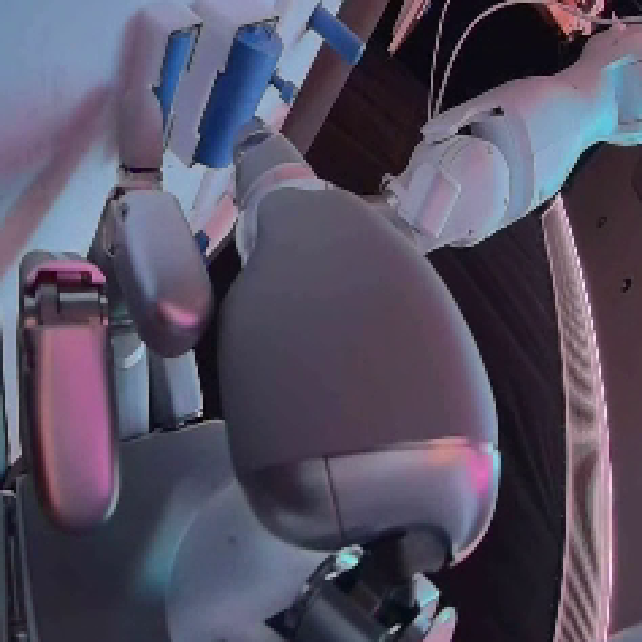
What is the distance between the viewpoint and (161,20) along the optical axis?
93 mm

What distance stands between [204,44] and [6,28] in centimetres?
8.3

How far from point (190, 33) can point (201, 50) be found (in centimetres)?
1.8

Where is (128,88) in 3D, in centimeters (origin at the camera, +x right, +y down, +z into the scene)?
(-6.7, -6.7, 10.5)

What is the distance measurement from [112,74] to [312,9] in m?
0.181

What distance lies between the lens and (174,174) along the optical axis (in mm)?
195

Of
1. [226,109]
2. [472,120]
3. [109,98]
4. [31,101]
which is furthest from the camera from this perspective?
[472,120]

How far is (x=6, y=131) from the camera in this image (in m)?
0.068

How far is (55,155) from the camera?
9.3 centimetres

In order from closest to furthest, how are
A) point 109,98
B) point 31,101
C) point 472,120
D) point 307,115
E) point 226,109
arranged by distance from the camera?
1. point 31,101
2. point 109,98
3. point 226,109
4. point 472,120
5. point 307,115

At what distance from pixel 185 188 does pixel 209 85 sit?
0.108 meters

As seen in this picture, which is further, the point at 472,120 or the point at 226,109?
the point at 472,120

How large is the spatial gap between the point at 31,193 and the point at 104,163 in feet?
0.122

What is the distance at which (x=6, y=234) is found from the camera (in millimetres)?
92

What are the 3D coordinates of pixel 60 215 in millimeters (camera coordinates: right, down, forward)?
(-103, -31, 117)

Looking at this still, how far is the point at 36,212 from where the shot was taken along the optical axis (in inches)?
3.98

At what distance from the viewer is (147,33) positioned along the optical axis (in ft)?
0.308

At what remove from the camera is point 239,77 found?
0.435 ft

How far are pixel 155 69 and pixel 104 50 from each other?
0.020 m

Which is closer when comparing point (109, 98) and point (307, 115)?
point (109, 98)

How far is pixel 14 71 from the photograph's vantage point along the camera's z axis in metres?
0.059

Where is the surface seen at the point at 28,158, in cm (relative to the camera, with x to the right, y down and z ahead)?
(-9.0, -3.8, 8.2)
